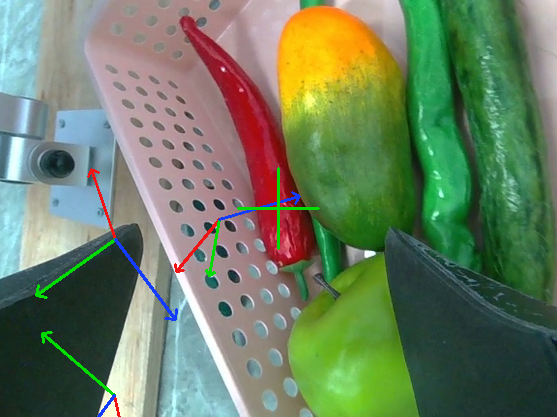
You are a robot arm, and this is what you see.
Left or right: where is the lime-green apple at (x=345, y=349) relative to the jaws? Right
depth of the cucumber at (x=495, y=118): 170 mm
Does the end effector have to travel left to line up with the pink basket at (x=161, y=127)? Yes
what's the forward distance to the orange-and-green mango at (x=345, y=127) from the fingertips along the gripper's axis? 53 mm
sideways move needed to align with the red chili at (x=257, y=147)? 8 mm left
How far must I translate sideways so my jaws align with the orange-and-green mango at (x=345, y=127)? 34 mm right
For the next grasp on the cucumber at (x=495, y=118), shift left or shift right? Right
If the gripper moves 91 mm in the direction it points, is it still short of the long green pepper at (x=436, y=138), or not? No
